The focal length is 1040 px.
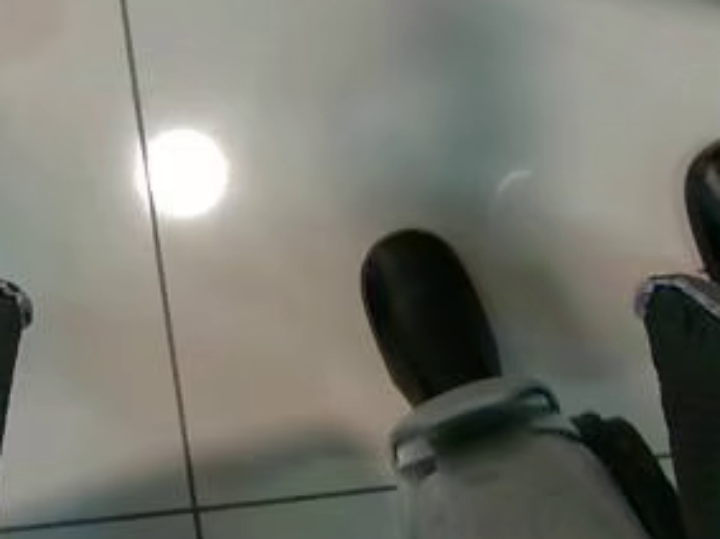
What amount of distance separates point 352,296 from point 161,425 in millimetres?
163

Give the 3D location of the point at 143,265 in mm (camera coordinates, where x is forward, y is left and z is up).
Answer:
(723, 153, 3)

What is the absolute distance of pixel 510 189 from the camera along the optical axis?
28.63 inches

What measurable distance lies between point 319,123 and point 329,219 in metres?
0.068

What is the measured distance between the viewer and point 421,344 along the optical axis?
679 millimetres

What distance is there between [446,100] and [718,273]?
21.6 cm

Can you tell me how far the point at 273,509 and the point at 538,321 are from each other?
22.4 centimetres

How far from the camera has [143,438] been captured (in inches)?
28.78

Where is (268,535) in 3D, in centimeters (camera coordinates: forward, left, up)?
(72.5, 6.5, -18.3)

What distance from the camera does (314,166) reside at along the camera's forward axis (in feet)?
2.363

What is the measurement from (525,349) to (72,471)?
1.086 ft

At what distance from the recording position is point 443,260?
0.702 m

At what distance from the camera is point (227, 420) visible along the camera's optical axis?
28.69 inches

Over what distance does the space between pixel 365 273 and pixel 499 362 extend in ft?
0.354

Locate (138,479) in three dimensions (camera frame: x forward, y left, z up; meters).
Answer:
(0.731, 0.157, -0.148)

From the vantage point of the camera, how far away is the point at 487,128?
724 millimetres

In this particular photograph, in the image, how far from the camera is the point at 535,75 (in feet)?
2.370

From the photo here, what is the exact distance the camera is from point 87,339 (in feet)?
2.384
